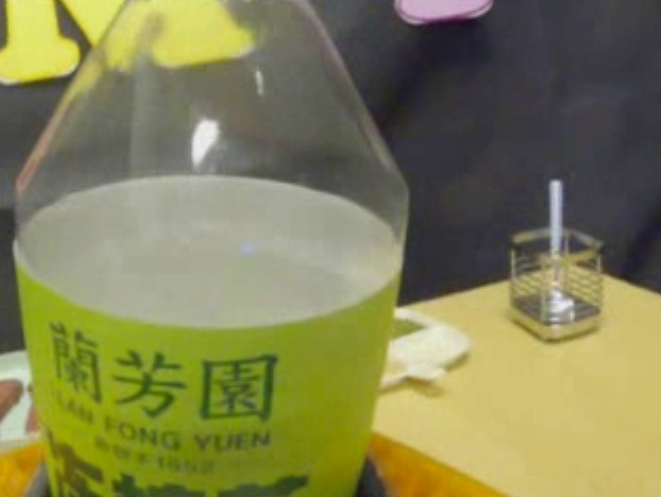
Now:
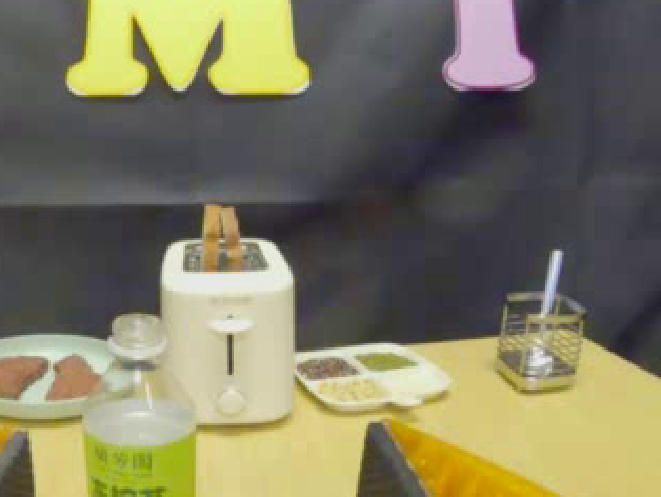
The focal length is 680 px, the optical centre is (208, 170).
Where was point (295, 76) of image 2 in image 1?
[239, 31]
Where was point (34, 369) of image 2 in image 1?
[8, 395]
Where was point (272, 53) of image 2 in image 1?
[209, 10]
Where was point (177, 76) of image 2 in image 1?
[111, 48]
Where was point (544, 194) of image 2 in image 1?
[520, 124]
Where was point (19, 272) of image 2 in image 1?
out of view
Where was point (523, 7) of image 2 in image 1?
out of view
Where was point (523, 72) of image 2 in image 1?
out of view
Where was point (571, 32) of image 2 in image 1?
out of view
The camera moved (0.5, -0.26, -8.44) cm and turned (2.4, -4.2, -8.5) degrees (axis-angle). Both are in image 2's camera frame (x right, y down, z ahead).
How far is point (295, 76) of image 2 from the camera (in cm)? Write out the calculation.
Match in image 1: (239, 31)
Lens distortion: too large to triangulate
Estimated depth ≈ 92.5 cm
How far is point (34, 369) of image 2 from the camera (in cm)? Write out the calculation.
Match in image 1: (8, 395)
Lens distortion: too large to triangulate
Estimated depth ≈ 70.5 cm
